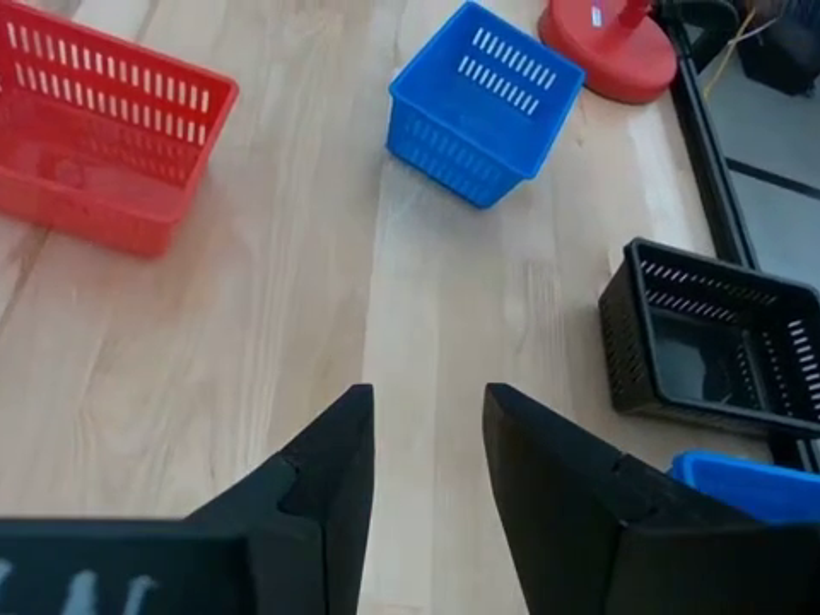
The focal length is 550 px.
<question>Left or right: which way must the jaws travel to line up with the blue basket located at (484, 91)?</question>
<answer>right</answer>
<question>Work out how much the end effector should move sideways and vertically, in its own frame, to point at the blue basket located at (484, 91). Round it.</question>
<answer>3 in to the right / 3 in up</answer>
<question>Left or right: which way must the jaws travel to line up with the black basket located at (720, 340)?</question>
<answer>right</answer>
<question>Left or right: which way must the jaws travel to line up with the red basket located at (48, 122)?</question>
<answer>left</answer>
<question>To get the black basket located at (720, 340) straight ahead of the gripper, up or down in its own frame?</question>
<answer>down</answer>
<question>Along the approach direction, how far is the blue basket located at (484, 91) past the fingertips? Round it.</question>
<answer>approx. 16 in</answer>
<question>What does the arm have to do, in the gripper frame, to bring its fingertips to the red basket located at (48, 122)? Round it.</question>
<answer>8 in to the left / 2 in up / 10 in forward</answer>
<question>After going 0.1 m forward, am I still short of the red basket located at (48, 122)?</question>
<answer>yes</answer>
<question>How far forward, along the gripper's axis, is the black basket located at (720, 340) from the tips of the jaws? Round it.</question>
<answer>approx. 11 in</answer>
